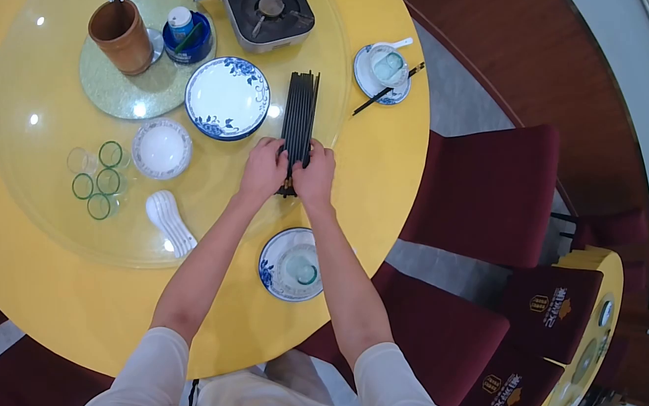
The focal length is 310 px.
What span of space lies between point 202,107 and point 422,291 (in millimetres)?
816

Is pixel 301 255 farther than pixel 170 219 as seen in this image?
Yes

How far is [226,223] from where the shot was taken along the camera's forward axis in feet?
1.50

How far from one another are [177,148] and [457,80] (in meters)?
1.80

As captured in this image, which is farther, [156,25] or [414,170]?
[414,170]

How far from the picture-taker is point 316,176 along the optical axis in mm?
539

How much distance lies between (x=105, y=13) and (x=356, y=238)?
0.70m

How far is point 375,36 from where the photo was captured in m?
0.69

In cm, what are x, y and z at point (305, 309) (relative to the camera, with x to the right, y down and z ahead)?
(-3.8, 24.4, 67.0)

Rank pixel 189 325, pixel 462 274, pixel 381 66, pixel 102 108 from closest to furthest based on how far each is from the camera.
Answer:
pixel 189 325, pixel 102 108, pixel 381 66, pixel 462 274

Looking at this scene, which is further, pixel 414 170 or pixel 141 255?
pixel 414 170

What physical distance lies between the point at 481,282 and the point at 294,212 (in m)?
1.62

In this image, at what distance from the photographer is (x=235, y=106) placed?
0.54 m

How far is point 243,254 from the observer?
0.61 metres

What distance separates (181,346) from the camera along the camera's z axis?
0.32m

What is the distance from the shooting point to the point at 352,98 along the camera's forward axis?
67.4 cm

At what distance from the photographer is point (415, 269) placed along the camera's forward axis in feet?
5.37

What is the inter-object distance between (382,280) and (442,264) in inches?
31.80

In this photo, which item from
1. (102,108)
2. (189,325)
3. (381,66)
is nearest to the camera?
(189,325)

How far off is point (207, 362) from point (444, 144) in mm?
1029

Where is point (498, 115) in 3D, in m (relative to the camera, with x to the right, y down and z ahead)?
(1.238, -0.550, 1.808)

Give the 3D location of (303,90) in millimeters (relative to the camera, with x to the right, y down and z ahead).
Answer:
(-42, -239, 621)

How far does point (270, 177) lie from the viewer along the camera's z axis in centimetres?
51.2
